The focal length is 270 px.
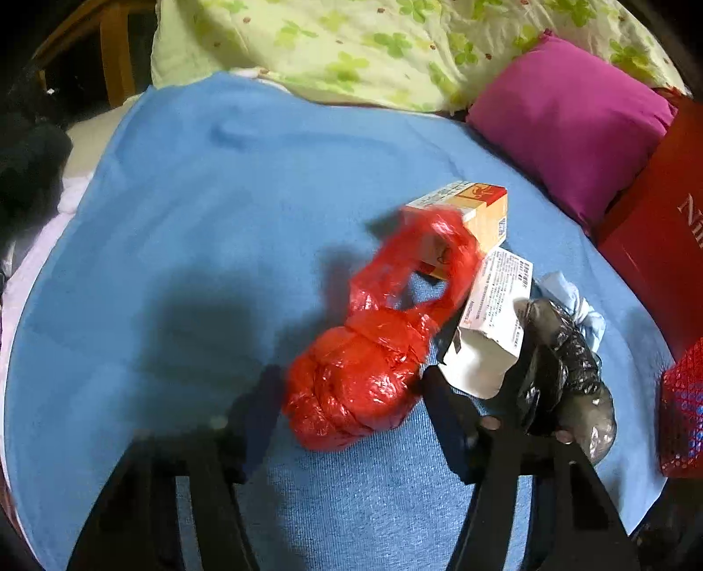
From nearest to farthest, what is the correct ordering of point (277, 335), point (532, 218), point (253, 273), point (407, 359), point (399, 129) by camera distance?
point (407, 359) → point (277, 335) → point (253, 273) → point (532, 218) → point (399, 129)

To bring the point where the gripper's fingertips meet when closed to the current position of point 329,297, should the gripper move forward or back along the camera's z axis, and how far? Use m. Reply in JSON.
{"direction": "forward", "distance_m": 0.045}

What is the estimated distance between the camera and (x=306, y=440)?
0.102 meters

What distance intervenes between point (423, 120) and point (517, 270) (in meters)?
0.408

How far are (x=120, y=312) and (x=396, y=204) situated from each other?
250 millimetres

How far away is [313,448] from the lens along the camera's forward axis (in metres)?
0.105

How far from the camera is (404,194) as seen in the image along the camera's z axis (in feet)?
0.792

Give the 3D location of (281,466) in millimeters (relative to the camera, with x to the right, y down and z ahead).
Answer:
(-35, 85, 116)

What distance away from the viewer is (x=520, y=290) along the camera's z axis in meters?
0.156

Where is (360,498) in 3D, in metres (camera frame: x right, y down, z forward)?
(0.005, 0.100, 0.110)

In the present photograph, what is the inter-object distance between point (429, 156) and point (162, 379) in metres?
0.354

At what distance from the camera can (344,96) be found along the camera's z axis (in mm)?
453

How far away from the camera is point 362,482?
115 mm

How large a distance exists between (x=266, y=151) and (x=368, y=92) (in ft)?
1.253

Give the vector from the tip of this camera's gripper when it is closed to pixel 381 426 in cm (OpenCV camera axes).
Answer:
(1.3, 1.7, -2.8)

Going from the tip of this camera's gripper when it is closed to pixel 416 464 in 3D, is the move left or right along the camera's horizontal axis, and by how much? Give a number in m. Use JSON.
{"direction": "right", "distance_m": 0.035}

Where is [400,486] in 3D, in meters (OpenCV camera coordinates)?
(0.026, 0.097, 0.114)

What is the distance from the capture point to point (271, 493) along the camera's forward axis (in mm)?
107

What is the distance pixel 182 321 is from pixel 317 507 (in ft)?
0.456

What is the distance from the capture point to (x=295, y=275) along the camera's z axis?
0.598 feet

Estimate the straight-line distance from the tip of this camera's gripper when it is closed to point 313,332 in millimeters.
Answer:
41

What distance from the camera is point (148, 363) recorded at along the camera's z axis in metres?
0.133

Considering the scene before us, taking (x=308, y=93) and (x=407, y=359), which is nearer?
(x=407, y=359)

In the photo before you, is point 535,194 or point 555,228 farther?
point 535,194

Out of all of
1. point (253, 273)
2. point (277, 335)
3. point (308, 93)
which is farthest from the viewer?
point (308, 93)

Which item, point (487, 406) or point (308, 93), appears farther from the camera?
point (308, 93)

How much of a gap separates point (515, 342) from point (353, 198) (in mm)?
180
